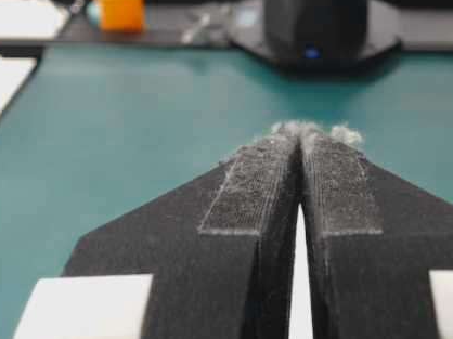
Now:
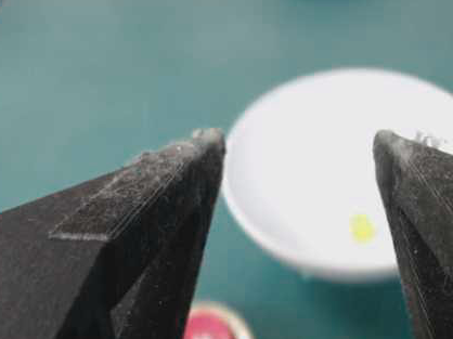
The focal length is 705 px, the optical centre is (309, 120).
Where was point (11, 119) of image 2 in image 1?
[15, 219]
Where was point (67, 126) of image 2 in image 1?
[69, 230]
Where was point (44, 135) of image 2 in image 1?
[46, 238]
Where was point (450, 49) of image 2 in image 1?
[431, 181]
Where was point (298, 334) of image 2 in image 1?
out of view
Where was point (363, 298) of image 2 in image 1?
out of view
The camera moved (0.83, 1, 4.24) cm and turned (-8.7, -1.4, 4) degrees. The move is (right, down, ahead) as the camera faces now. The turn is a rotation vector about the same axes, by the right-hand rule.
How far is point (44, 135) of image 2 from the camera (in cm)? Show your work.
In image 1: (46, 238)
Lens distortion: small
Corrected for the turn = (46, 238) rotated by (8.7, 1.4, -4) degrees = (74, 146)
Disparity in x = 74 − 44 = 30 px
Pixels from centre = 74 − 309 = -235 px
Depth = (focal length × move right − pixels from centre × move ahead) ÷ disparity = (705 × 0.83 − (-235) × 4.24) ÷ 30 = (585.15 − (-996.4)) ÷ 30 = 1581.55 ÷ 30 = 52.7 cm
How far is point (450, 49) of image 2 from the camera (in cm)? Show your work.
In image 1: (431, 181)
Lens distortion: small
Corrected for the turn = (431, 181) rotated by (8.7, 1.4, -4) degrees = (449, 65)
Disparity in y = 65 − 49 = 16 px
Pixels from centre = 65 − 120 = -55 px
Depth = (focal length × move down − pixels from centre × move ahead) ÷ disparity = (705 × 1 − (-55) × 4.24) ÷ 16 = (705 − (-233.2)) ÷ 16 = 938.2 ÷ 16 = 58.6 cm
